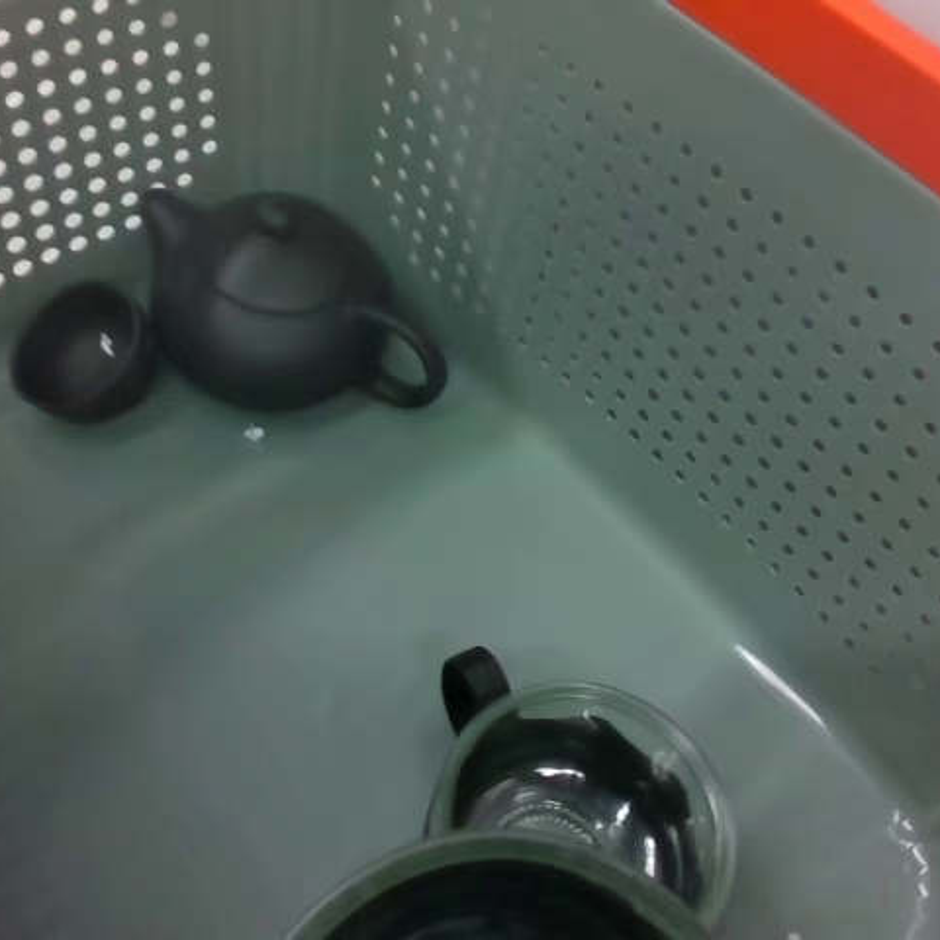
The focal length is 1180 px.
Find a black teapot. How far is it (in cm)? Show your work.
Pixel: (275, 316)
Edges: (293, 196), (293, 410)
Size in the image = 410 - 196 = 214 px
Real size ≈ 7.5 cm
Distance from the camera = focal length × real size / size in the image = 1180 × 7.5 / 214 = 41.4 cm
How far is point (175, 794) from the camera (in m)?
0.343
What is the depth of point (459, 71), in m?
0.366
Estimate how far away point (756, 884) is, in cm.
34.7
